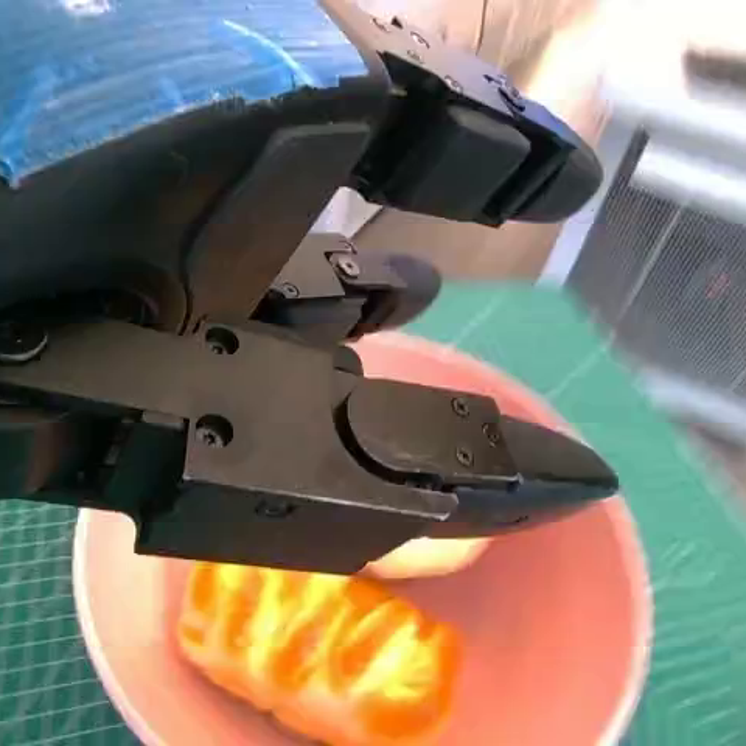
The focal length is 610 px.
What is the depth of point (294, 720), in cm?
22.1
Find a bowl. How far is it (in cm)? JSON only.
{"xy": [552, 606], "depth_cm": 24.4}
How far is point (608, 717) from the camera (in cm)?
19.0
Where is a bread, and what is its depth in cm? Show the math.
Position in the image: (331, 653)
Edge pixels: (181, 644), (456, 673)
Span in pixels = sqrt((456 - 181)**2 + (673 - 644)**2) = 277 px
Real span ~ 10.4 cm
Depth = focal length * real span / span in pixels = 610 * 10.4 / 277 = 22.9 cm
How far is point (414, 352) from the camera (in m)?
0.290
